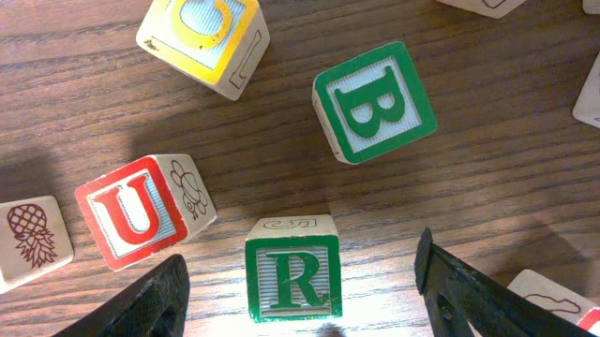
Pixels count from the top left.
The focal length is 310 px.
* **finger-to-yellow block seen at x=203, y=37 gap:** 0.08 m
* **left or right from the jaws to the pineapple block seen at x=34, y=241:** left
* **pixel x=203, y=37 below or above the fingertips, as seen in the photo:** above
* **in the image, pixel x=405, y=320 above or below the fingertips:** below
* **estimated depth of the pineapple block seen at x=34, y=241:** 0.11 m
